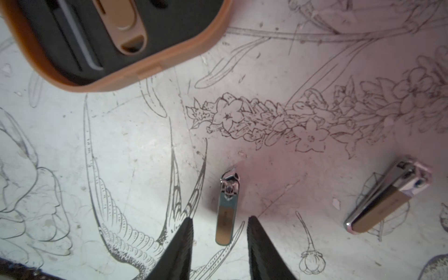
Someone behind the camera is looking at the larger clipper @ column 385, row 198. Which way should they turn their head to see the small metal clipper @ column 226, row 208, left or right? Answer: left
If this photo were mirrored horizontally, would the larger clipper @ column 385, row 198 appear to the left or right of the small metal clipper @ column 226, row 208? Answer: left
